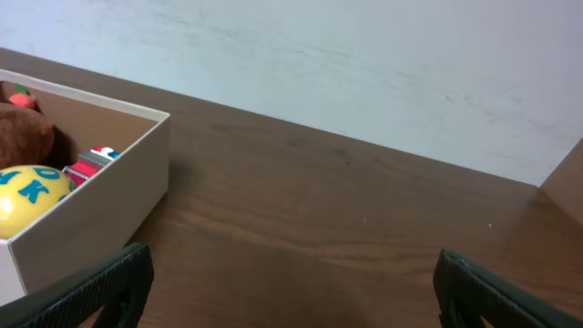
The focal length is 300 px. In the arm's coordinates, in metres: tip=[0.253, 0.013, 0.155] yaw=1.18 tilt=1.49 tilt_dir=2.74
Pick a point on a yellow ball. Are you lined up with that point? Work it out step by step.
Yellow ball: at (35, 185)
Going straight down, the gripper lands: below the picture
Offset right in the picture: about -0.159 m
Offset up in the picture: about 0.094 m
Picture right, in the arm's axes = (cos(yaw), sin(yaw)) = (cos(1.18), sin(1.18)) = (0.381, 0.925)
Picture up, in the arm's axes = (-sin(yaw), cos(yaw)) = (-0.925, 0.381)
Move = offset right * picture right + offset up * picture up = -0.159 * (0.381, 0.925) + 0.094 * (-0.925, 0.381) = (-0.148, -0.111) m
New position = tip + move = (0.253, 0.013) + (-0.148, -0.111) = (0.105, -0.098) m
Length of the move = sqrt((-0.148)^2 + (-0.111)^2) = 0.185 m
Lined up (within 0.02 m)? 0.185 >= 0.02, so no
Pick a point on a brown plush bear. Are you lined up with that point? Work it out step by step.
Brown plush bear: at (27, 128)
Going straight down, the gripper lands: below the picture
Offset right in the picture: about -0.230 m
Offset up in the picture: about 0.179 m
Picture right, in the arm's axes = (cos(yaw), sin(yaw)) = (cos(1.18), sin(1.18)) = (0.381, 0.925)
Picture up, in the arm's axes = (-sin(yaw), cos(yaw)) = (-0.925, 0.381)
Move = offset right * picture right + offset up * picture up = -0.230 * (0.381, 0.925) + 0.179 * (-0.925, 0.381) = (-0.253, -0.145) m
New position = tip + move = (0.253, 0.013) + (-0.253, -0.145) = (0.000, -0.132) m
Length of the move = sqrt((-0.253)^2 + (-0.145)^2) = 0.292 m
Lined up (within 0.02 m)? 0.292 >= 0.02, so no
